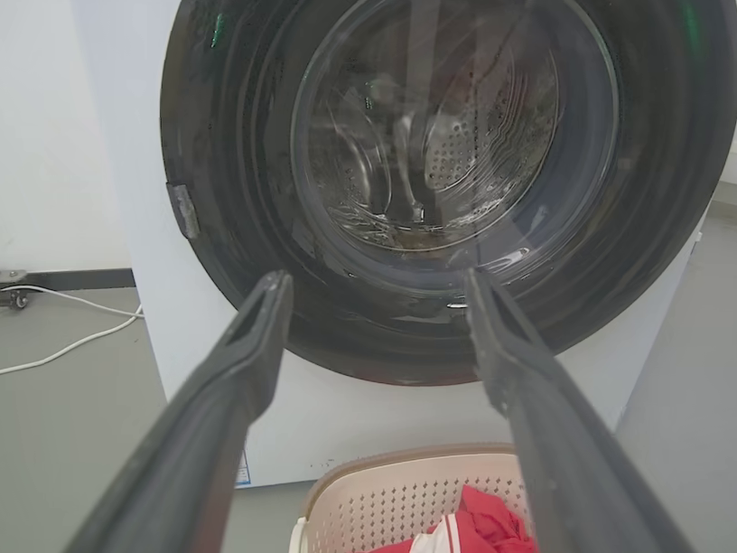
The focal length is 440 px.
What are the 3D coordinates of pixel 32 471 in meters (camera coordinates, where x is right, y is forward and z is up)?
(-0.520, 0.707, -0.303)

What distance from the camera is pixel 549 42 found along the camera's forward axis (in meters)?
0.375

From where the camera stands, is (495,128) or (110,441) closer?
(495,128)

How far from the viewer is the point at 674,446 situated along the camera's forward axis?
0.711 metres

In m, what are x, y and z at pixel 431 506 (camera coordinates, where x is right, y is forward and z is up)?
(0.080, 0.568, -0.290)

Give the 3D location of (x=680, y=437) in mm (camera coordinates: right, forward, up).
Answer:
(529, 727, -274)

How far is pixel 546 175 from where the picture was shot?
1.537 feet

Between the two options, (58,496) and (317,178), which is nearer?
(317,178)

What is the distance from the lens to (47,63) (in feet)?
2.845

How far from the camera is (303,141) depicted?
401 mm

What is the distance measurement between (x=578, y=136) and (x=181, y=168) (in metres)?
0.373

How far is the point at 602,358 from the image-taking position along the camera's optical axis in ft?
1.929

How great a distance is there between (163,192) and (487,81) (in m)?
0.319

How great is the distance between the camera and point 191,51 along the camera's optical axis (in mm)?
323

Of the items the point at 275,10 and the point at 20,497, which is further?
the point at 20,497

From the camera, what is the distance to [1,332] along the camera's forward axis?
1001 mm

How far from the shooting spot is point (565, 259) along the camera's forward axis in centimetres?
46.4

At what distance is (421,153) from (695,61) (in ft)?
0.828

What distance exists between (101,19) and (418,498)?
0.588 meters

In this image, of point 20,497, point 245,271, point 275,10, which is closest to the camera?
point 275,10

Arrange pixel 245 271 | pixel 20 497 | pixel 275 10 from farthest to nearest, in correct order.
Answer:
pixel 20 497 → pixel 245 271 → pixel 275 10

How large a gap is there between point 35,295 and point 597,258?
127.2 cm

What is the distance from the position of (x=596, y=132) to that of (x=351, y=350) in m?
0.330
